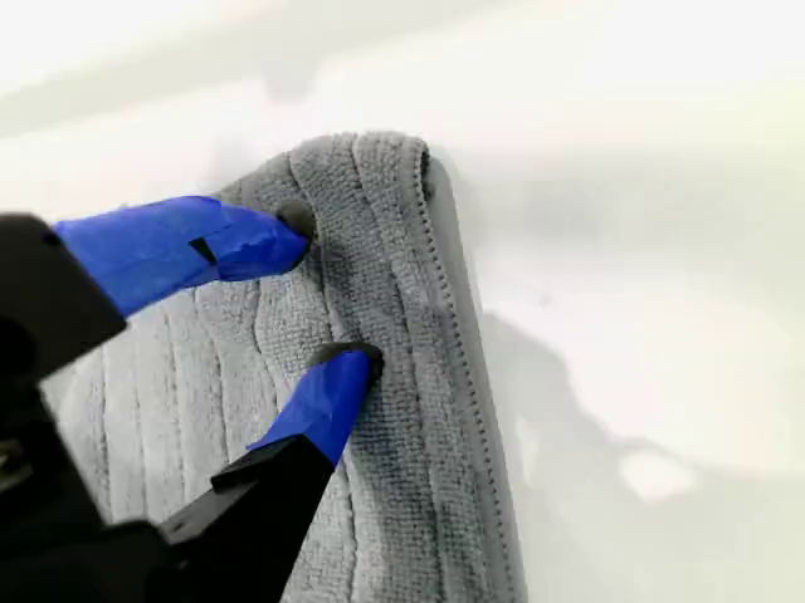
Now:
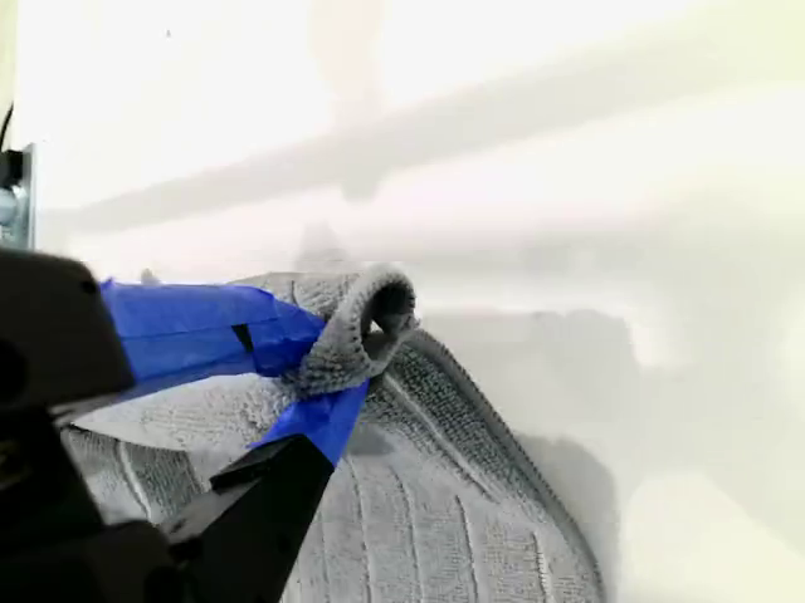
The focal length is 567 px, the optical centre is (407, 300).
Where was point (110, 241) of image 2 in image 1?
out of view
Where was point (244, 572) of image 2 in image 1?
on the gripper
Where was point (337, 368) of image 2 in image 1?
moved
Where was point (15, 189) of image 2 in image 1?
out of view
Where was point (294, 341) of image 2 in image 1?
on the gripper
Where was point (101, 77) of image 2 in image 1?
out of view
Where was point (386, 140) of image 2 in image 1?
out of view
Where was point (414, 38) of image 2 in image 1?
out of view
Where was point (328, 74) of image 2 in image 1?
out of view
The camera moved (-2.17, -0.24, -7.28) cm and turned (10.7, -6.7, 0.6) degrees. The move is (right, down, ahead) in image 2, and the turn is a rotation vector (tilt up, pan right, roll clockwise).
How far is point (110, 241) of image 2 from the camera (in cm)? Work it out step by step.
In image 1: out of view, so can't triangulate
Depth by eye ≈ 32.8 cm
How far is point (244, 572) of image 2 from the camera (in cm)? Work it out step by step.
In image 1: it moves with the camera, so can't triangulate
Depth by eye ≈ 8.5 cm
